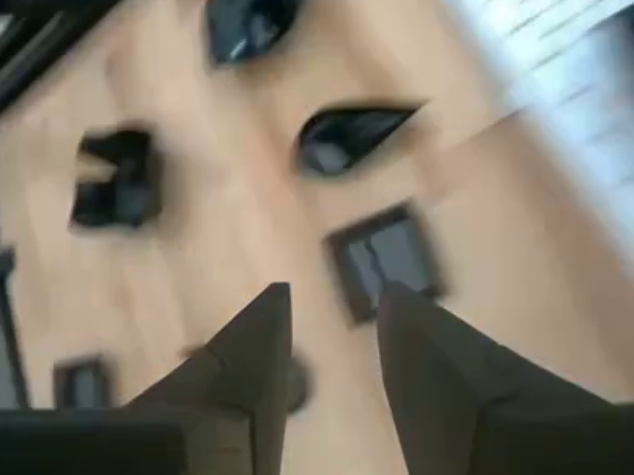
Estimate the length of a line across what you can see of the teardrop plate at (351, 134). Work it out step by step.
Actual size ≈ 4.0 cm
Edges: (333, 108), (370, 151)
Size in the image = √((370 − 333)² + (151 − 108)²) = 57 px
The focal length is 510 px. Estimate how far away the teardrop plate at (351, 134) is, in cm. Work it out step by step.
Depth = focal length × actual size ÷ size in the image = 510 × 4.0 ÷ 57 = 35.8 cm
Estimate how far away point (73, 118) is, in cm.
50.5
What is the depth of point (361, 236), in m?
0.331
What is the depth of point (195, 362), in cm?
6.8
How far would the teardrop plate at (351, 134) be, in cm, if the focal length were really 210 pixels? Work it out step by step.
Depth = focal length × actual size ÷ size in the image = 210 × 4.0 ÷ 57 = 14.7 cm
